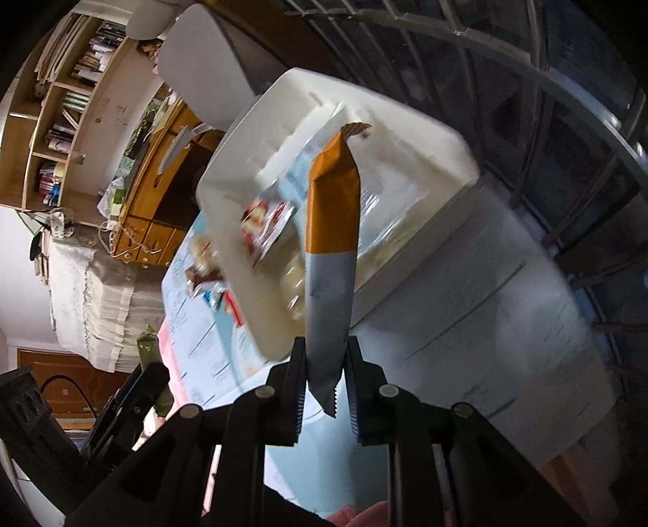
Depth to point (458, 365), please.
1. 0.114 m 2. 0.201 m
2

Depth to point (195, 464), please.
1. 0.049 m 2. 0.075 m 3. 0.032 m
1

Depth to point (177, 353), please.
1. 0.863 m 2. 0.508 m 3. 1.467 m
2

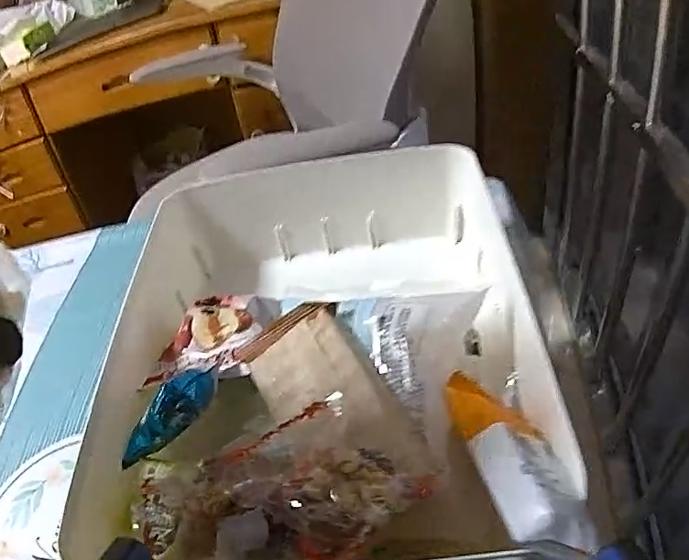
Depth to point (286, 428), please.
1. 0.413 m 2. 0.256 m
2

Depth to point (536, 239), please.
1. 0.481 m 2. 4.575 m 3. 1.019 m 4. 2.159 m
3

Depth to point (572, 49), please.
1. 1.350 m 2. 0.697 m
2

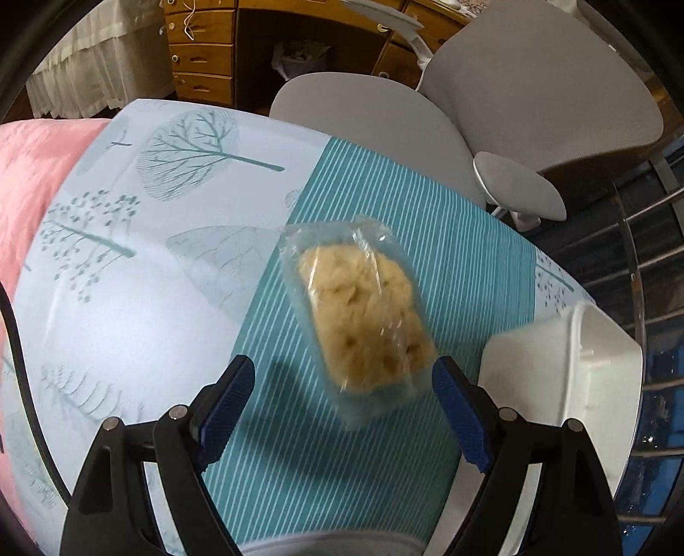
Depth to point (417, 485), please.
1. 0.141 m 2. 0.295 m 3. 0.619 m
1

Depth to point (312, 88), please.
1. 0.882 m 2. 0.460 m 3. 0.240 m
2

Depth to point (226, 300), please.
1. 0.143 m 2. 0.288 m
1

